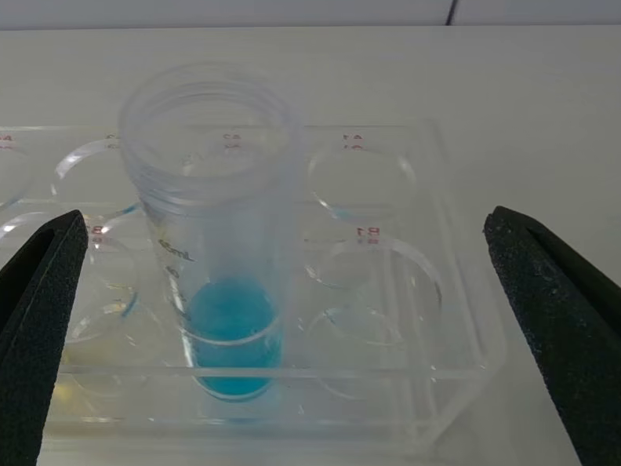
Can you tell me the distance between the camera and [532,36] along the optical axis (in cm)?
34.9

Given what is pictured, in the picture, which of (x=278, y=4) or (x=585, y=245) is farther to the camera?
(x=278, y=4)

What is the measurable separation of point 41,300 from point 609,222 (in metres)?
0.251

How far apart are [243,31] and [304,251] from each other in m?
0.182

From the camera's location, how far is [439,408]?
0.620 feet

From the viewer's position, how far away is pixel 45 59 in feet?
0.987

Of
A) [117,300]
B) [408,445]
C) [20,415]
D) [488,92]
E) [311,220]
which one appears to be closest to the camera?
[20,415]

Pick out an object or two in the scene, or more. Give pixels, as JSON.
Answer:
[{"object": "clear rack", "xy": [458, 387]}]

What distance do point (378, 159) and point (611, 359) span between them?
0.194 metres

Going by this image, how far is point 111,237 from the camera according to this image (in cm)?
22.1

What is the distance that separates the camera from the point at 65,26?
32.2cm

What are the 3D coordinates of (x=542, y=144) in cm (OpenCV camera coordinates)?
(12.1, -4.6, 28.4)

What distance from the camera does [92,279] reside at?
8.12 inches

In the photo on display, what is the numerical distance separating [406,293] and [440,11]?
0.717ft

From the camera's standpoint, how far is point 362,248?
0.230m

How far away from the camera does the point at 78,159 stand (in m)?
0.250

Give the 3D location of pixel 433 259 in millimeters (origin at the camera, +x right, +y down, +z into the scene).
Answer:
(53, 12, 230)

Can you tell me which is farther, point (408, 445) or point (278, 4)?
point (278, 4)
